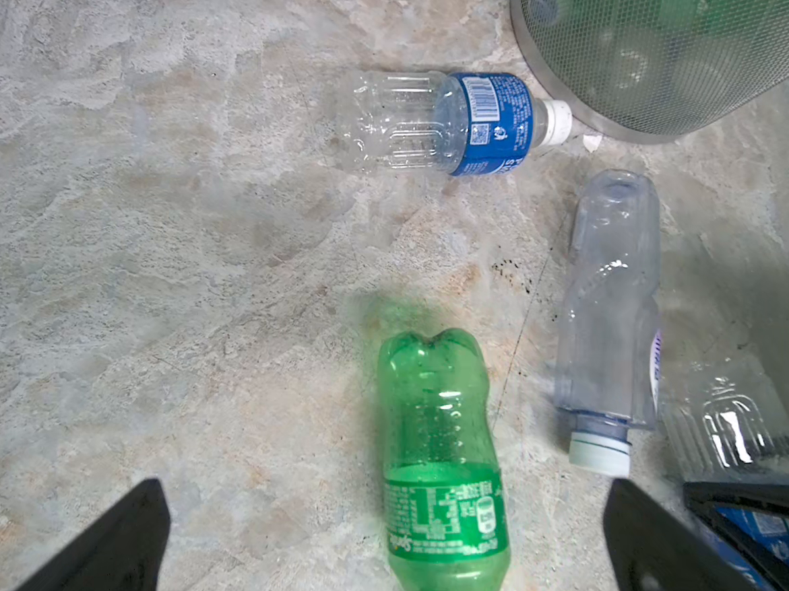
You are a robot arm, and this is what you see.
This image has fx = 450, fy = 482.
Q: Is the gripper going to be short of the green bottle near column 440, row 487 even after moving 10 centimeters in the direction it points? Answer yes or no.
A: no
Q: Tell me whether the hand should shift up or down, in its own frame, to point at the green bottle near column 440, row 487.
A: down
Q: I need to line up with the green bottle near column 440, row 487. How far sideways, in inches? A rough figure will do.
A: right 1 inch
